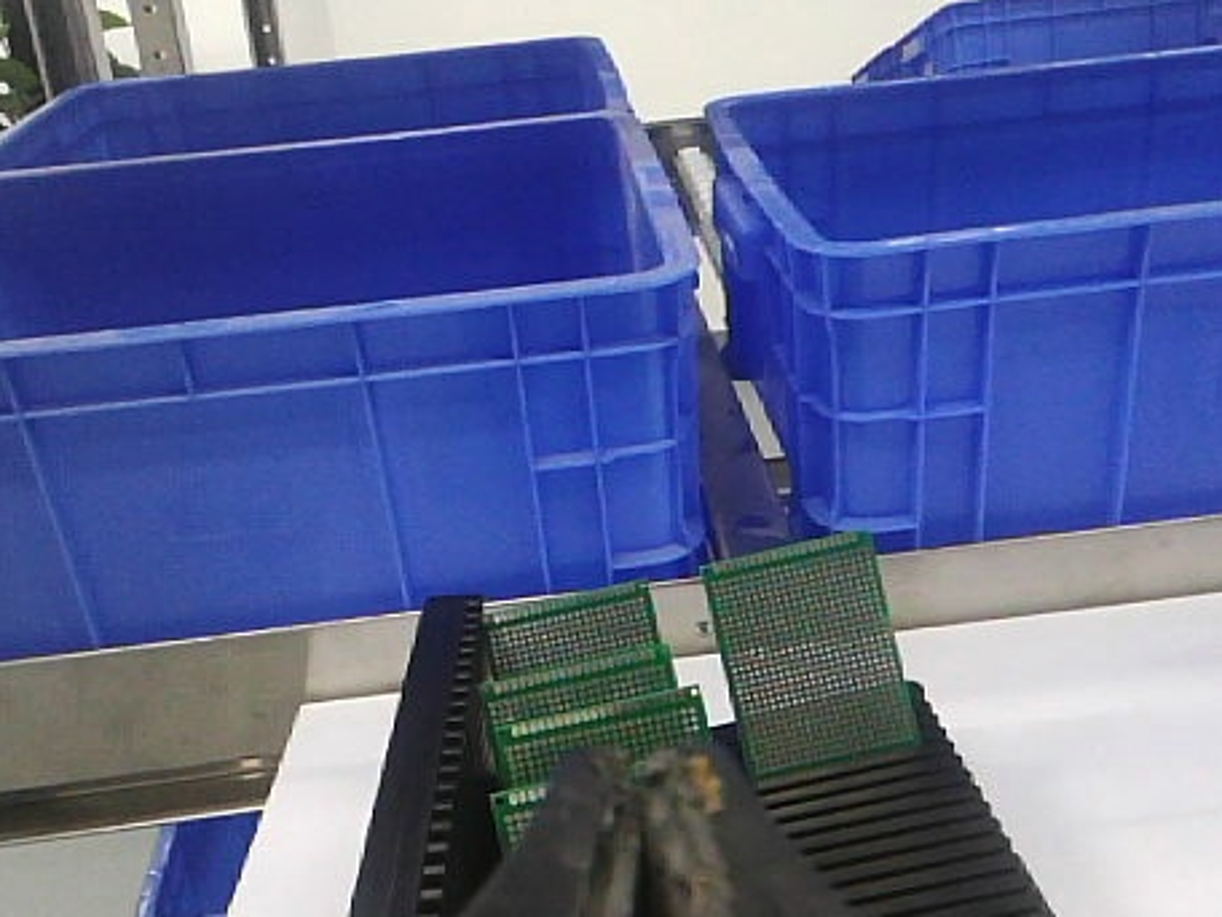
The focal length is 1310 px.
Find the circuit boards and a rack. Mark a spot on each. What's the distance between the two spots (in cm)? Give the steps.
Circuit boards: pixel (810, 655), depth: about 44.5 cm
Rack: pixel (958, 891), depth: about 37.2 cm
Difference across the image: about 6.7 cm
Depth difference = 44.5 - 37.2 = 7.3 cm
Straight-line distance = sqrt(difference across the image^2 + depth difference^2) = sqrt(6.7^2 + 7.3^2) = 9.9 cm
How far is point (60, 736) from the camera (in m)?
0.607
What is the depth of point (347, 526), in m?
0.580
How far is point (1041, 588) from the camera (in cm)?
61.0
